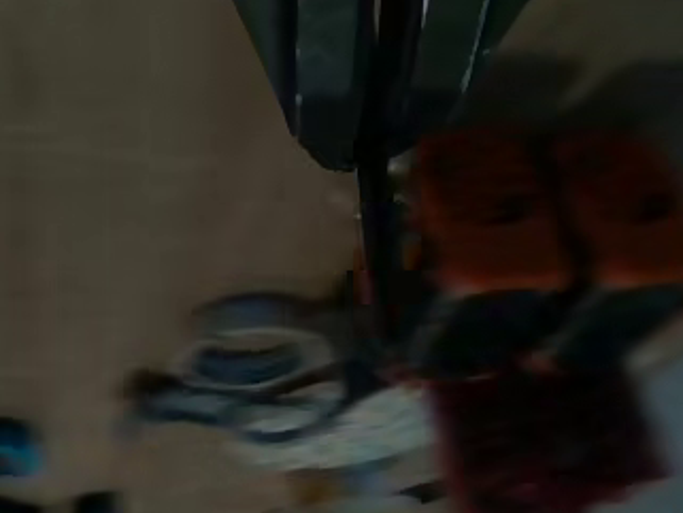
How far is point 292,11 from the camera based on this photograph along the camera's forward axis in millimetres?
77

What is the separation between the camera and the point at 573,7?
12.86 inches

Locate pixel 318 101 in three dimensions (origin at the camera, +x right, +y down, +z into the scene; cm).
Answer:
(-0.2, -1.6, 8.6)

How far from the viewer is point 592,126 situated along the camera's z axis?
0.399 m

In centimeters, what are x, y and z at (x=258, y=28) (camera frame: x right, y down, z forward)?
(-0.8, -2.1, 7.9)

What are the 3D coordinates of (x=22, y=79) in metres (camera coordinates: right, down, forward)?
(-0.118, -0.065, 0.303)

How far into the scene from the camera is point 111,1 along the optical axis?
0.911ft

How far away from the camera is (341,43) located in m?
0.079

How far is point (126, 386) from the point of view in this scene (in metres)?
0.567

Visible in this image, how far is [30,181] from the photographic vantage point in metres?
0.359

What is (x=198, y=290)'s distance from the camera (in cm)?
46.9

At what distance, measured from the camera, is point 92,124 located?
1.092ft
